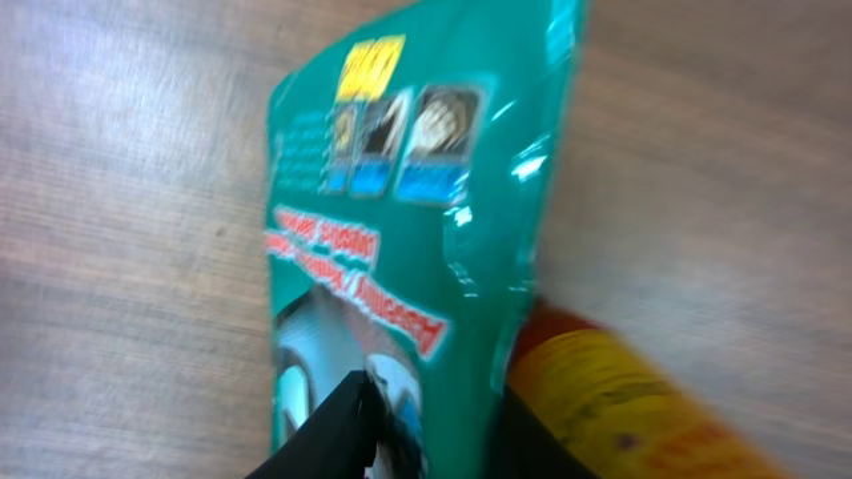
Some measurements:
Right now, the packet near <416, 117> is 0.06 m from the gripper tips.
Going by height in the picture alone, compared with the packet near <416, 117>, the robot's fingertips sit lower.
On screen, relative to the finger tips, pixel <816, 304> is higher.
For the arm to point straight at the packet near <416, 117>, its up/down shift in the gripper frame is 0.05 m up.
